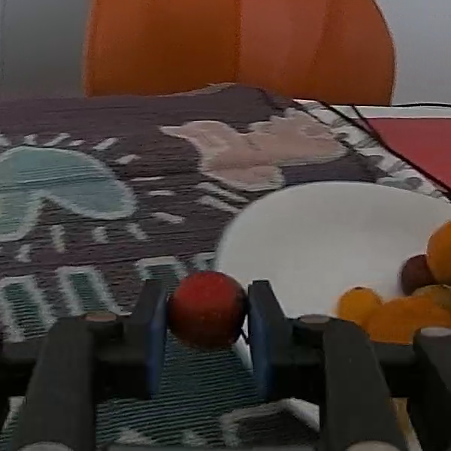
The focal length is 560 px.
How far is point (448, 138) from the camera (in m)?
0.56
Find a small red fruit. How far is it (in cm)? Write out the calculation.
Location: (206, 311)
Opposite edges: (197, 347), (215, 272)
Apparent size = sqrt((215 - 197)^2 + (347 - 272)^2) = 77 px
Actual size: about 1.9 cm
Distance from the camera = focal length * actual size / apparent size = 560 * 1.9 / 77 = 13.8 cm
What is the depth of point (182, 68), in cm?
73.7
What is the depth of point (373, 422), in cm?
6.7
